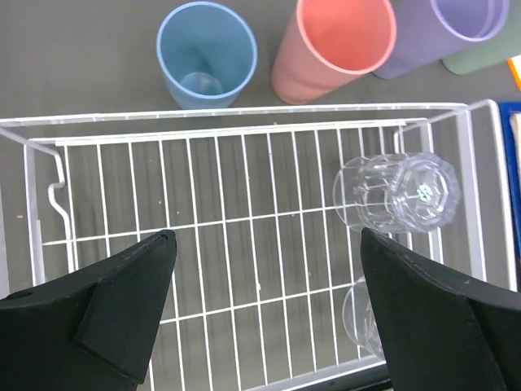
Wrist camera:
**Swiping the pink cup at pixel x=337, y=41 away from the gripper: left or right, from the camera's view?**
right

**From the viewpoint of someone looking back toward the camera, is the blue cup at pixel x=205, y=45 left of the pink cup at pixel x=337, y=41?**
no

